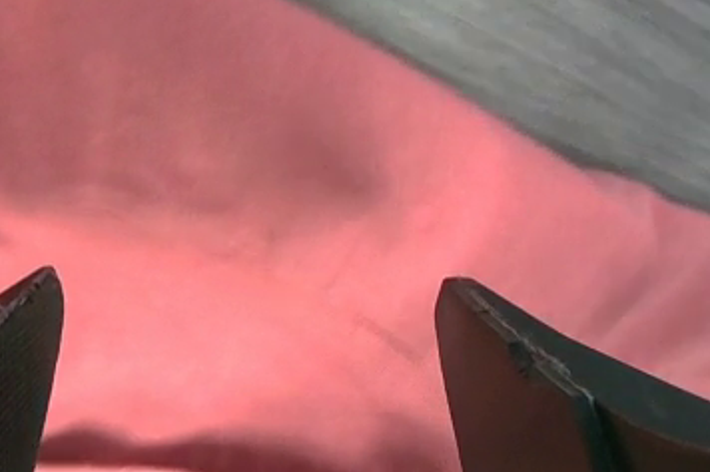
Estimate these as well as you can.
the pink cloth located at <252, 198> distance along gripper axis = 1.4 inches.
